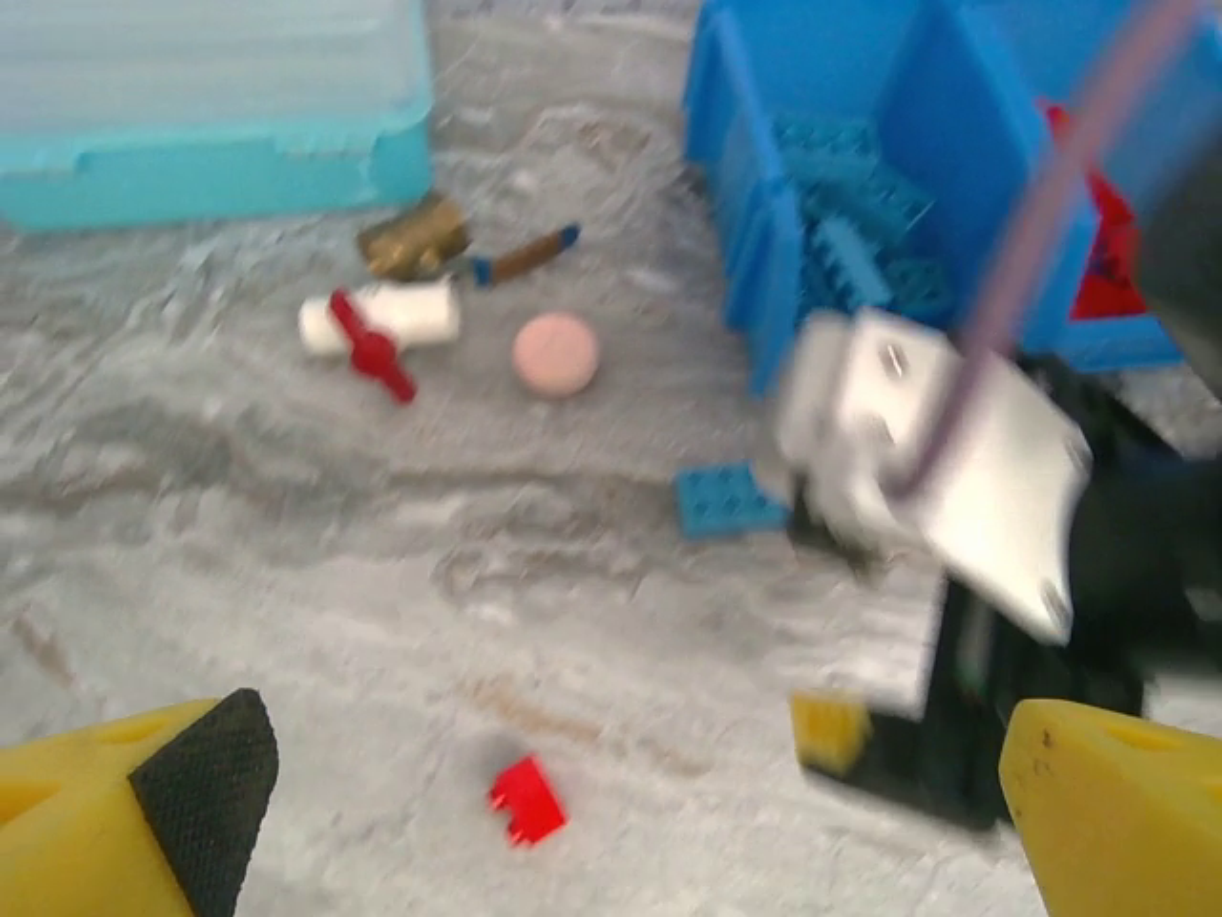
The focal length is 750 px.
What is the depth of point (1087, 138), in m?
0.115
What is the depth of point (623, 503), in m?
0.402
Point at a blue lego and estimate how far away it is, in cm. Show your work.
Location: (718, 497)
Endpoints: (726, 466), (735, 534)
Apparent span = sqrt((735 - 726)**2 + (534 - 466)**2) = 69 px
Real span ~ 3.6 cm
Depth = focal length * real span / apparent span = 750 * 3.6 / 69 = 39.1 cm
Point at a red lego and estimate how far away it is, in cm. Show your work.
Location: (524, 793)
Endpoints: (506, 770), (545, 838)
Apparent span = sqrt((545 - 506)**2 + (838 - 770)**2) = 78 px
Real span ~ 3.1 cm
Depth = focal length * real span / apparent span = 750 * 3.1 / 78 = 29.8 cm
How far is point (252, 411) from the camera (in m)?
0.407
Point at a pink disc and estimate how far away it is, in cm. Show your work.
Location: (554, 344)
Endpoints: (512, 355), (598, 355)
Apparent span = 598 - 512 = 86 px
Real span ~ 4.7 cm
Depth = focal length * real span / apparent span = 750 * 4.7 / 86 = 41.0 cm
